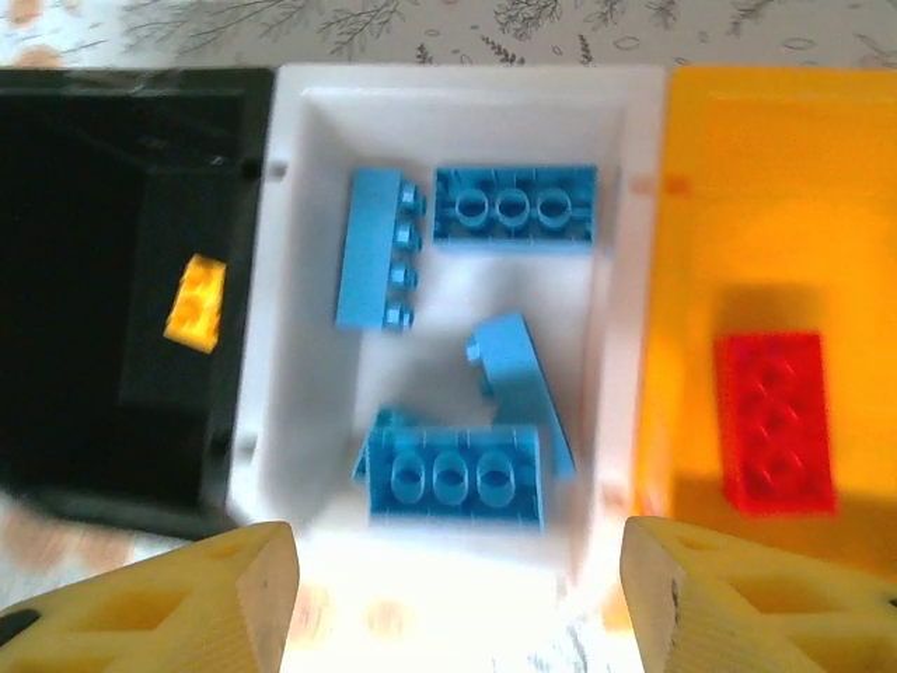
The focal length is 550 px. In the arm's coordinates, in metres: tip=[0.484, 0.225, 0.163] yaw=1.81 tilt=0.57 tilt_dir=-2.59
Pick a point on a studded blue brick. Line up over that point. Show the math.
Studded blue brick: at (440, 473)
Going straight down, the gripper lands at: (507, 470)
Gap right in the picture ≈ -0.023 m
Gap up in the picture ≈ -0.002 m
Picture right, in the arm's axes = (cos(yaw), sin(yaw)) = (cos(1.81), sin(1.81)) = (-0.237, 0.972)
Picture up, in the arm's axes = (-sin(yaw), cos(yaw)) = (-0.972, -0.237)
Move = gap right · picture right + gap up · picture up = -0.023 · (-0.237, 0.972) + (-0.002) · (-0.972, -0.237) = (0.007, -0.022) m
New position = tip + move = (0.484, 0.225) + (0.007, -0.022) = (0.491, 0.203) m
Distance to move = √(0.007² + (-0.022)²) = 0.023 m
Lined up to begin with (within 0.02 m)? 0.023 ≥ 0.02, so no
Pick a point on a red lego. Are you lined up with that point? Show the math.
Red lego: at (771, 382)
Going straight down, the gripper lands at: (507, 470)
Gap right in the picture ≈ 0.093 m
Gap up in the picture ≈ 0.028 m
Picture right, in the arm's axes = (cos(yaw), sin(yaw)) = (cos(1.81), sin(1.81)) = (-0.237, 0.972)
Picture up, in the arm's axes = (-sin(yaw), cos(yaw)) = (-0.972, -0.237)
Move = gap right · picture right + gap up · picture up = 0.093 · (-0.237, 0.972) + 0.028 · (-0.972, -0.237) = (-0.049, 0.084) m
New position = tip + move = (0.484, 0.225) + (-0.049, 0.084) = (0.435, 0.309) m
Distance to move = √((-0.049)² + 0.084²) = 0.097 m
Lined up (within 0.02 m)? 0.097 ≥ 0.02, so no
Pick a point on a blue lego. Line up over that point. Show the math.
Blue lego: at (379, 279)
Going straight down, the gripper lands at: (507, 470)
Gap right in the picture ≈ -0.050 m
Gap up in the picture ≈ 0.070 m
Picture right, in the arm's axes = (cos(yaw), sin(yaw)) = (cos(1.81), sin(1.81)) = (-0.237, 0.972)
Picture up, in the arm's axes = (-sin(yaw), cos(yaw)) = (-0.972, -0.237)
Move = gap right · picture right + gap up · picture up = -0.050 · (-0.237, 0.972) + 0.070 · (-0.972, -0.237) = (-0.056, -0.065) m
New position = tip + move = (0.484, 0.225) + (-0.056, -0.065) = (0.428, 0.160) m
Distance to move = √((-0.056)² + (-0.065)²) = 0.086 m
Lined up to begin with (within 0.02 m)? 0.086 ≥ 0.02, so no
